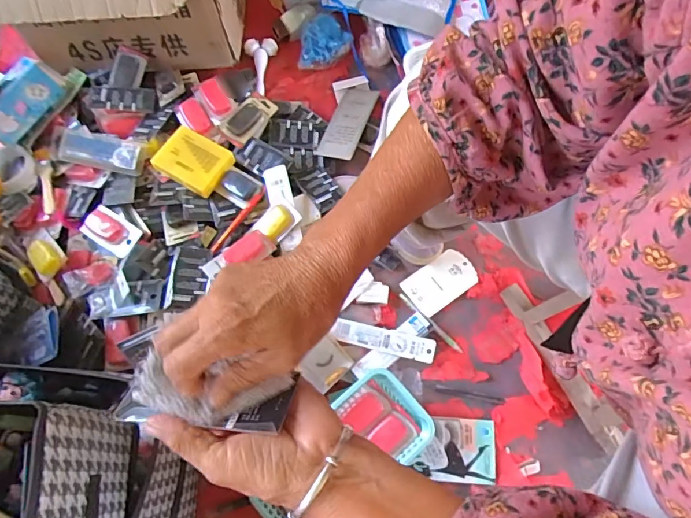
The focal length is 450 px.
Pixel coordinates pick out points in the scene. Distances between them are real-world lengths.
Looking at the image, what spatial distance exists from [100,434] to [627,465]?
50.3 centimetres

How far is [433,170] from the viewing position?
29.2 centimetres

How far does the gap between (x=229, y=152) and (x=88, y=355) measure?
0.39 m

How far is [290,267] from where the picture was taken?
0.923ft

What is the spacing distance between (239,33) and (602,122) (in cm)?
81.3

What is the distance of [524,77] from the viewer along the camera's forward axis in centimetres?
27.2

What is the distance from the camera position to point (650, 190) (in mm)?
230

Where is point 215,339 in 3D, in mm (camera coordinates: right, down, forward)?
(-73, 45, 250)

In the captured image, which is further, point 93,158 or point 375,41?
point 375,41

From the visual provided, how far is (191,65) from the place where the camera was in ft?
2.88

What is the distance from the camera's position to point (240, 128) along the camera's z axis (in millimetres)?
794

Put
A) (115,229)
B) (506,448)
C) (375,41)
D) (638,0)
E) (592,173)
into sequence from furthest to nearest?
(375,41)
(115,229)
(506,448)
(592,173)
(638,0)

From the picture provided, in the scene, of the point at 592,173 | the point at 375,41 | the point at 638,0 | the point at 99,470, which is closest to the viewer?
the point at 638,0

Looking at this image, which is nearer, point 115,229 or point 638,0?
point 638,0

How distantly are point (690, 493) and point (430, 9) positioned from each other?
90.7 centimetres

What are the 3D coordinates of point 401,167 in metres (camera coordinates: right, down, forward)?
(0.036, -0.059, 0.289)

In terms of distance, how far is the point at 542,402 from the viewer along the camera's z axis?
67.7 centimetres

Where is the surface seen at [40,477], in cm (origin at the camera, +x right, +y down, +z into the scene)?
(-26.2, 18.8, 38.3)

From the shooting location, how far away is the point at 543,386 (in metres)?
0.66

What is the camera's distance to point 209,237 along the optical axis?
0.76 m

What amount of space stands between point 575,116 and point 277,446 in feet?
0.87

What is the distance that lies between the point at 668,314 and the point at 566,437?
0.56 meters
